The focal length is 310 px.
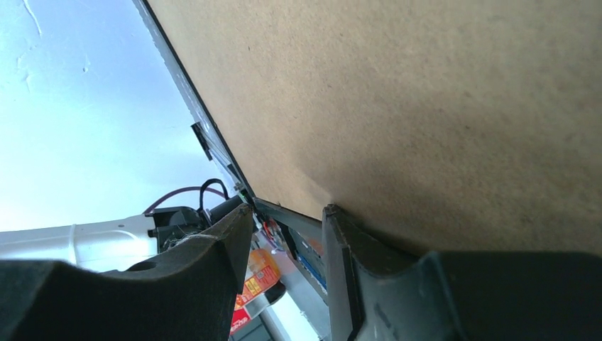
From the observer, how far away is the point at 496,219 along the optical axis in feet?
0.220

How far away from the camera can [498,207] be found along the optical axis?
65 mm

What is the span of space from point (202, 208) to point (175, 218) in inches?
2.54

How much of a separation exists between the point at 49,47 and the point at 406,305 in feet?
2.136

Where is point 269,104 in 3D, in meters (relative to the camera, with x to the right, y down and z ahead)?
(-0.016, -0.035, 0.155)

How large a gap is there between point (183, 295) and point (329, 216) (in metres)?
0.070

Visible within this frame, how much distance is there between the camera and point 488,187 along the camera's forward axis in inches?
2.53

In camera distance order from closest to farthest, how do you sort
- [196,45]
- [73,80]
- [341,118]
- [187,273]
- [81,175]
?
[187,273] → [341,118] → [196,45] → [73,80] → [81,175]

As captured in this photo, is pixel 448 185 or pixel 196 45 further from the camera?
pixel 196 45

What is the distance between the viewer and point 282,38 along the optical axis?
0.108m

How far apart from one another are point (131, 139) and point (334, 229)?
2.007 ft

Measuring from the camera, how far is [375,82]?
78mm

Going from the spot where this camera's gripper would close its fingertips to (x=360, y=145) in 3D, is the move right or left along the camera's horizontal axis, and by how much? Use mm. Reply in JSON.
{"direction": "right", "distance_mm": 27}

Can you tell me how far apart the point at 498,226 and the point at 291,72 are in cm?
8.4

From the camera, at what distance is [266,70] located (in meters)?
0.136

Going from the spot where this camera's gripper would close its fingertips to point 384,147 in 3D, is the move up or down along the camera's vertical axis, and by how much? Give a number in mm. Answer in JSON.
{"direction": "up", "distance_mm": 25}

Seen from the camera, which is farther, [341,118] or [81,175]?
[81,175]

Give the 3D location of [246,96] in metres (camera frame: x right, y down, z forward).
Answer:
(-0.032, -0.046, 0.182)

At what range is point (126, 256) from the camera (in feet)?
1.179

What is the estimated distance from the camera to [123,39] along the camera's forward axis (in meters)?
0.532

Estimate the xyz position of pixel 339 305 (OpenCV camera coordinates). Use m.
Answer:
(0.011, 0.038, 0.088)

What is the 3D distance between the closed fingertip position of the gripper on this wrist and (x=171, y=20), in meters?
0.211

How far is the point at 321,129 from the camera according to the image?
0.119m

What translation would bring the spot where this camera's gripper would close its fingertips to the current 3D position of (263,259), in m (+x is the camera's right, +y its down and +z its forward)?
(-0.085, 0.190, 0.596)

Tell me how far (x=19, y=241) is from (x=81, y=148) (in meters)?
0.306

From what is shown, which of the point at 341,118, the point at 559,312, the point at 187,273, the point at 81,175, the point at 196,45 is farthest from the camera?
the point at 81,175

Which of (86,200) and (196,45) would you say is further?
(86,200)
